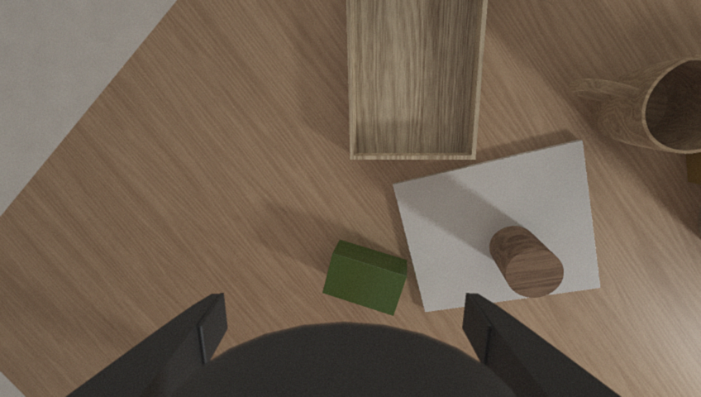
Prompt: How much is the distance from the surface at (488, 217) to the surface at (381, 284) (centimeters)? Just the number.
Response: 14.3

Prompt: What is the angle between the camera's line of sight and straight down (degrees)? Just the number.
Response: 18

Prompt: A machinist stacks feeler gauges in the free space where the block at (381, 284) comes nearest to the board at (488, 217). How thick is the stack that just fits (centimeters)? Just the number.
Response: 0.6

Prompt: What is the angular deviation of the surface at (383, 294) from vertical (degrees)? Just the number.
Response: 90

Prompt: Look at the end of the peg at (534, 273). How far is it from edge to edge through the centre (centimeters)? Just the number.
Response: 5.1

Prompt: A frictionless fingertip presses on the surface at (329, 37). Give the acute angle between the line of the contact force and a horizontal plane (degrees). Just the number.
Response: 90

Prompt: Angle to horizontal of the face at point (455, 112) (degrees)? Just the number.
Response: 0

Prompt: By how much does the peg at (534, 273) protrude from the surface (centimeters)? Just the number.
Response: 6.4

